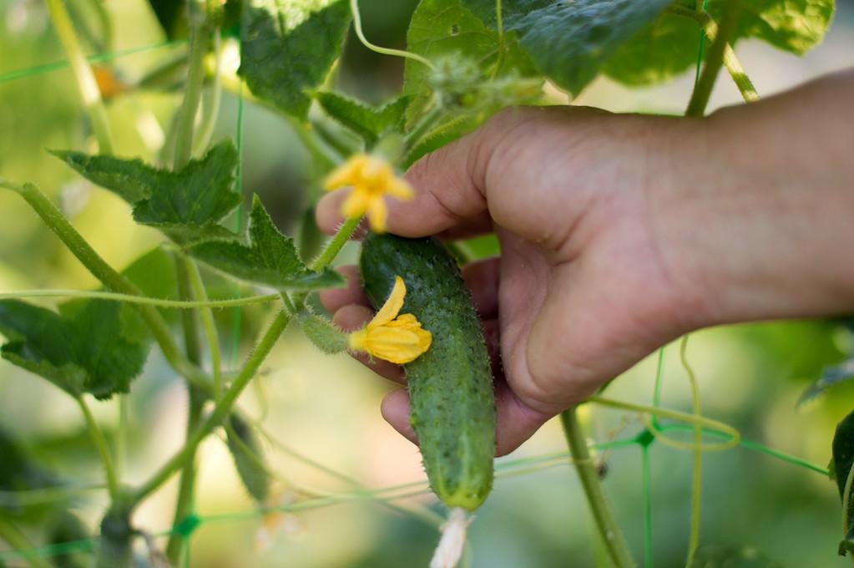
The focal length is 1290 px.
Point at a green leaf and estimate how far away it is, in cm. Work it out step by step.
Location: (169, 190)
Opposite edges: (53, 152), (240, 201)
Span in pixels = √((240 − 53)² + (201 − 152)²) = 193 px
Physical span ≈ 7.6 cm
Depth = focal length × physical span / span in pixels = 1290 × 7.6 / 193 = 50.8 cm
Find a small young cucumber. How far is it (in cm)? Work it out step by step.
Location: (442, 367)
Opposite edges: (408, 238), (477, 504)
Span in pixels = √((477 − 408)² + (504 − 238)²) = 275 px
Physical span ≈ 11.2 cm
Depth = focal length × physical span / span in pixels = 1290 × 11.2 / 275 = 52.5 cm
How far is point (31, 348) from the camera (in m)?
0.60
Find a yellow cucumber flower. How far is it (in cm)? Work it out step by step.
Location: (368, 188)
Opposite edges: (335, 169), (407, 200)
Span in pixels = √((407 − 335)² + (200 − 169)²) = 78 px
Physical span ≈ 2.6 cm
Depth = focal length × physical span / span in pixels = 1290 × 2.6 / 78 = 43.0 cm
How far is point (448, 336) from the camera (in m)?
0.54
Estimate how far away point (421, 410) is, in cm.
51.5
